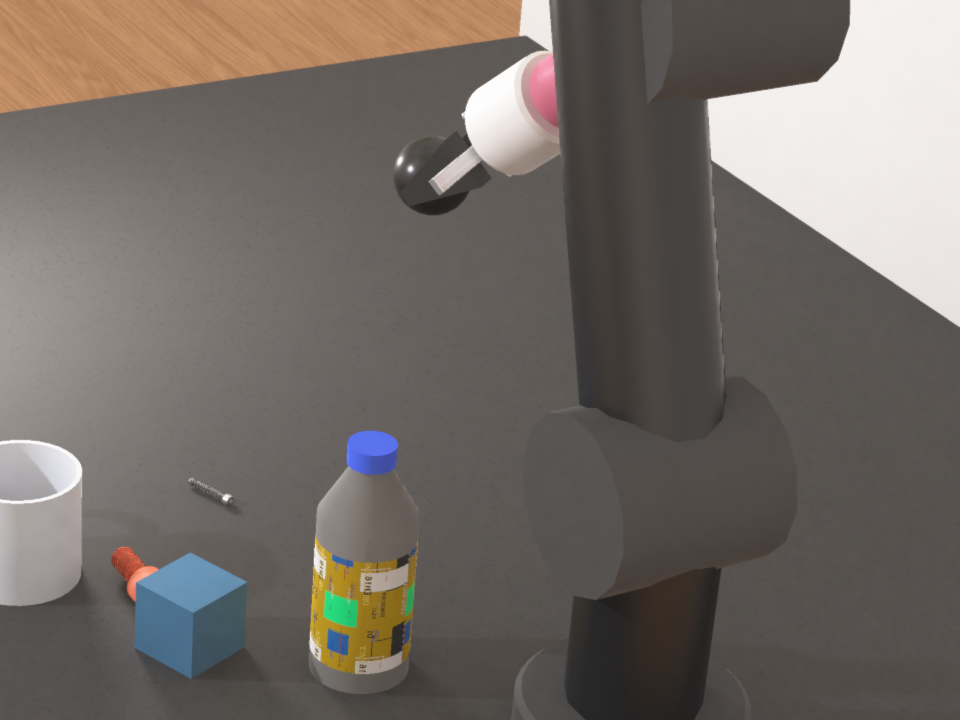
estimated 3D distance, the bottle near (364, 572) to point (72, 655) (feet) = 0.7
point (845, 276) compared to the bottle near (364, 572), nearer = bottle near (364, 572)
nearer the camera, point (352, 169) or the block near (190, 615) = block near (190, 615)
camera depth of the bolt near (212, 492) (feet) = 6.2
